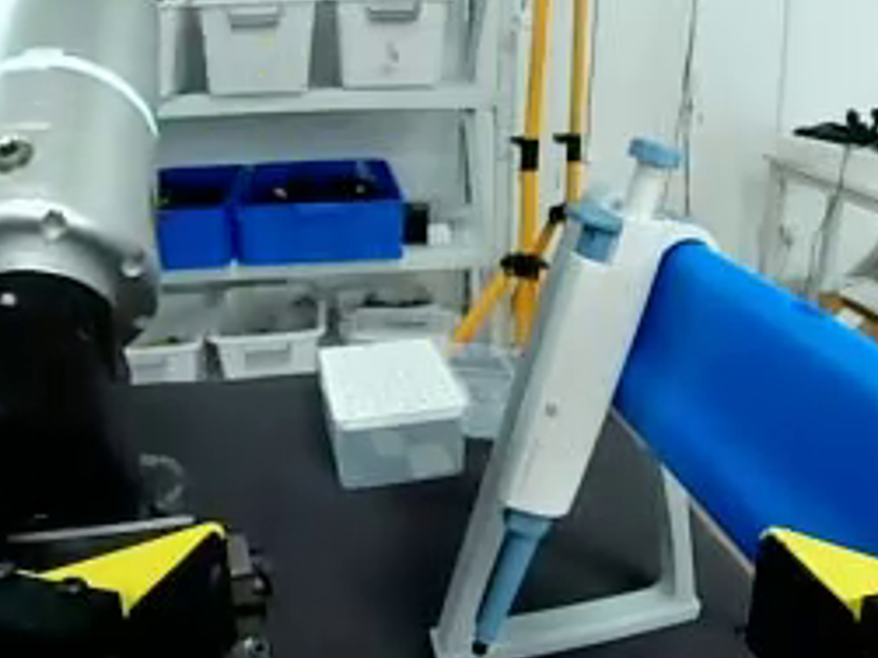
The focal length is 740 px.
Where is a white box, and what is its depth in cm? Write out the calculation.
Pixel: (393, 397)
Edge pixels: (332, 420), (467, 403)
Apparent size = √((467 − 332)² + (420 − 403)²) = 136 px
Real size ≈ 10.4 cm
Depth = focal length × real size / apparent size = 740 × 10.4 / 136 = 56.6 cm
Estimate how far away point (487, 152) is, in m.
2.310
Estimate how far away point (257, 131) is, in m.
2.195
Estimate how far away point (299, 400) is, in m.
0.684
